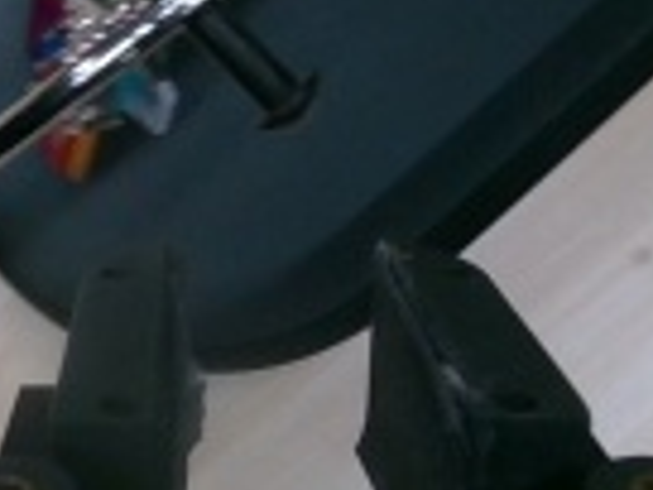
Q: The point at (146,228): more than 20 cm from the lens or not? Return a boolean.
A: True
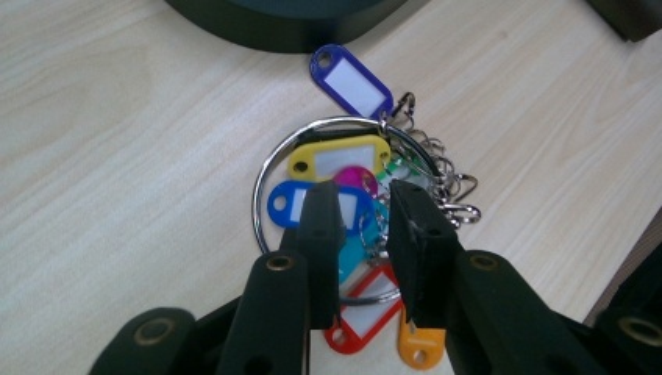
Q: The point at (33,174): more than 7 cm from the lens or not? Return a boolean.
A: True
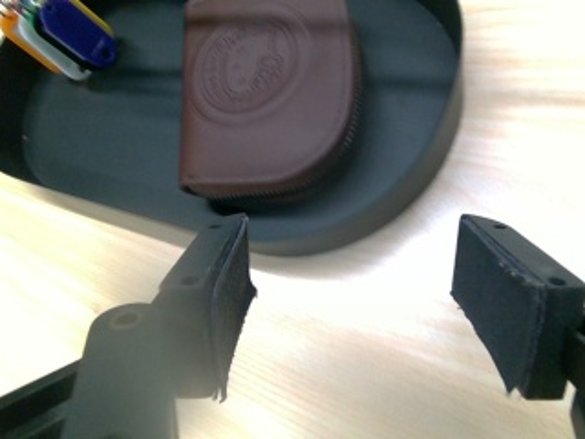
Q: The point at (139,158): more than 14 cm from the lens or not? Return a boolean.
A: True
